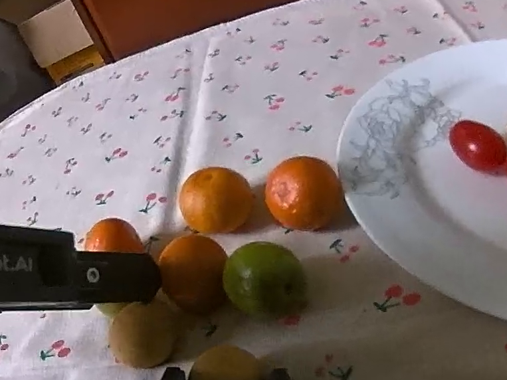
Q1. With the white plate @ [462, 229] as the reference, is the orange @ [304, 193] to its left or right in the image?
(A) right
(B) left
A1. (B)

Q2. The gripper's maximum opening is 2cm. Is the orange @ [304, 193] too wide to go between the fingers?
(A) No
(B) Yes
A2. (B)

